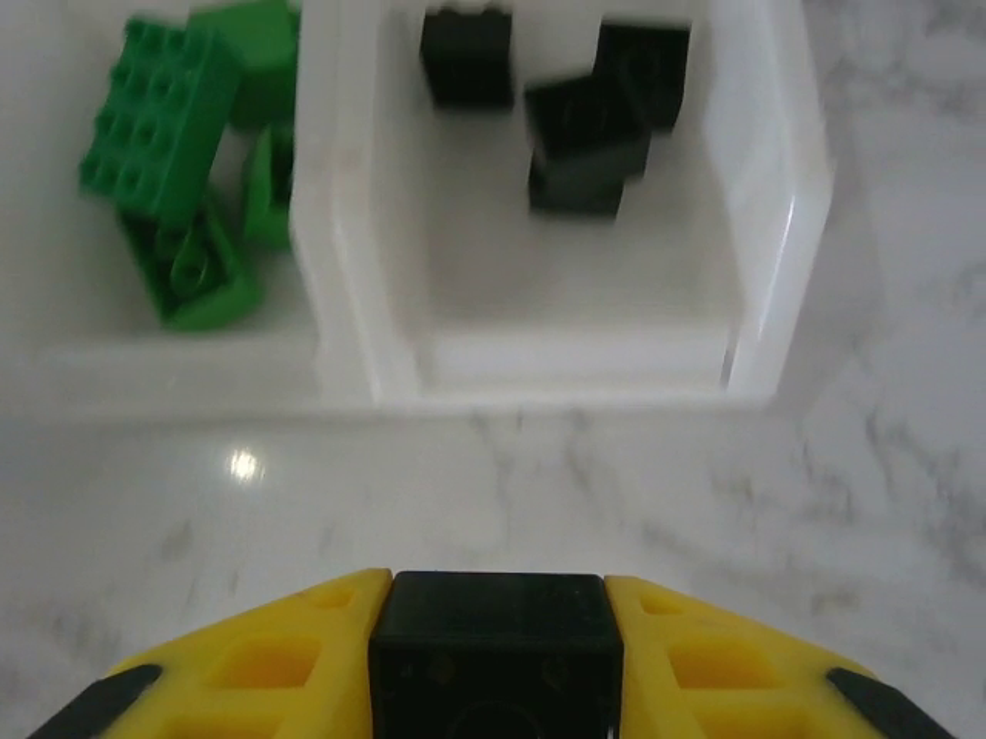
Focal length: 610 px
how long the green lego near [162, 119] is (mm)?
Estimated 61 mm.
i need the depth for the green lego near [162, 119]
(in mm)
I'd estimate 195 mm.
